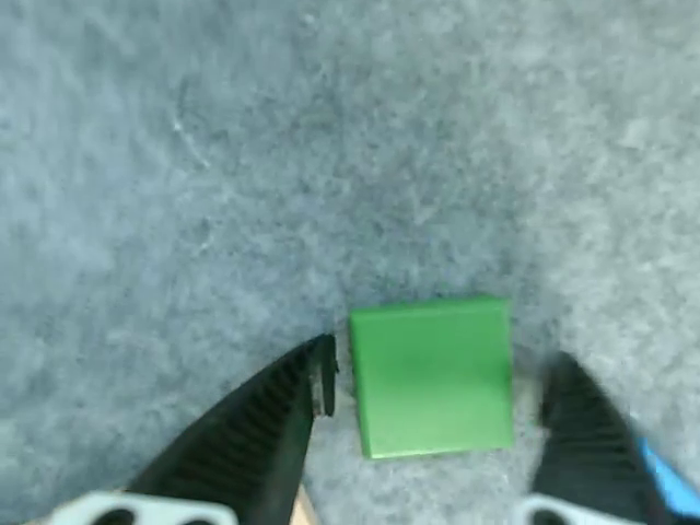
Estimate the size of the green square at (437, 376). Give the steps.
Physical size ≈ 3.4 cm
Opposite edges: (357, 383), (510, 370)
Size in the image = √((510 − 357)² + (383 − 370)²) = 154 px
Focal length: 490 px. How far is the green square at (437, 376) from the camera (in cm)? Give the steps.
Distance from the camera = focal length × physical size ÷ size in the image = 490 × 3.4 ÷ 154 = 10.8 cm
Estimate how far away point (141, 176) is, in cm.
10.5
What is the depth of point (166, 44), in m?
0.101
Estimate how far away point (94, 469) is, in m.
0.117
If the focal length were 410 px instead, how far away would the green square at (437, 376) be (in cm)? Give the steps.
Distance from the camera = focal length × physical size ÷ size in the image = 410 × 3.4 ÷ 154 = 9.1 cm
